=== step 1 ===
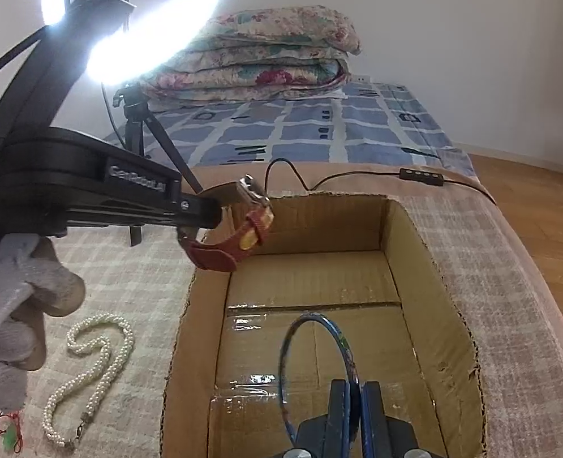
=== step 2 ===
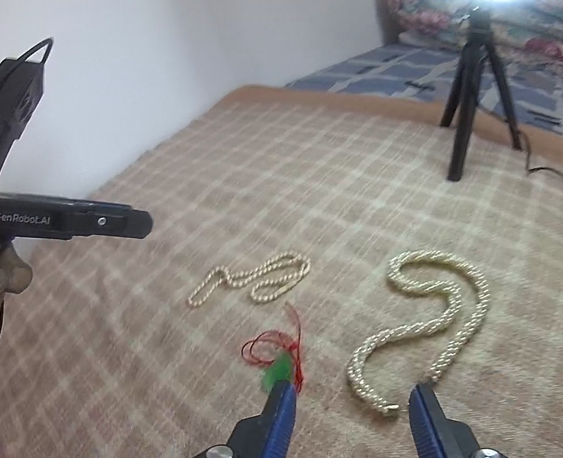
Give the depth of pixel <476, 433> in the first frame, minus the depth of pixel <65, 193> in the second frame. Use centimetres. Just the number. -36.0
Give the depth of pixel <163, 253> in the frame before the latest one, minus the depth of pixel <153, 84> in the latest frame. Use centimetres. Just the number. -17.0
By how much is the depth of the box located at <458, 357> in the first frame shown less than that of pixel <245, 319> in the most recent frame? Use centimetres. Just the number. 7.2
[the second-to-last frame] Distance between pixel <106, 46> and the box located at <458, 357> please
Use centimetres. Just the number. 47.9
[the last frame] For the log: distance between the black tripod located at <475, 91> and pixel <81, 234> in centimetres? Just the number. 37.9
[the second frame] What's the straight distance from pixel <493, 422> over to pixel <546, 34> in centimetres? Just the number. 109.3
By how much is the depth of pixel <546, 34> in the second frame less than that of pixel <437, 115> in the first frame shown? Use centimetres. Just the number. 80.2
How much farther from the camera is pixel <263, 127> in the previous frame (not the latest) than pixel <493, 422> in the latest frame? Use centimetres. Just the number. 69.8
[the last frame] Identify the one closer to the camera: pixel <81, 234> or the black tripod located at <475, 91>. pixel <81, 234>
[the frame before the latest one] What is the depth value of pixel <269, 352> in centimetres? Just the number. 25.9
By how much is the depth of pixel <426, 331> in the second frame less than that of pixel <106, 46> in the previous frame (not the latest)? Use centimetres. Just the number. 13.5
